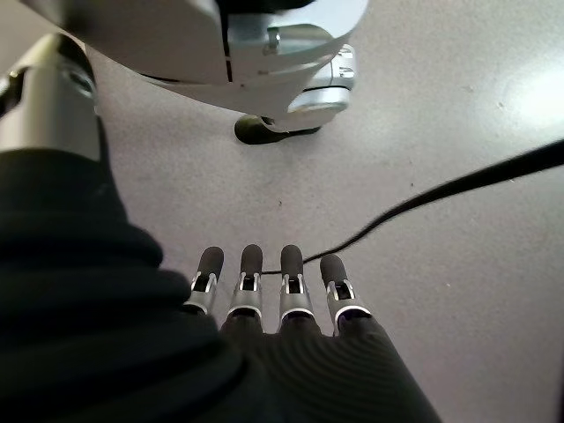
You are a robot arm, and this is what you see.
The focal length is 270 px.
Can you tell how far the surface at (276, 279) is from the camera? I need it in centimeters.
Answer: 70.1
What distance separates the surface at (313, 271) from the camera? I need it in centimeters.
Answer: 68.7
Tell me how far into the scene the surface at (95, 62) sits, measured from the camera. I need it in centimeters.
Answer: 63.0
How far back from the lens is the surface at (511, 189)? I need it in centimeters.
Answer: 64.5
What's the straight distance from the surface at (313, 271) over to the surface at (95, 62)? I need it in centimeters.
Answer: 69.8
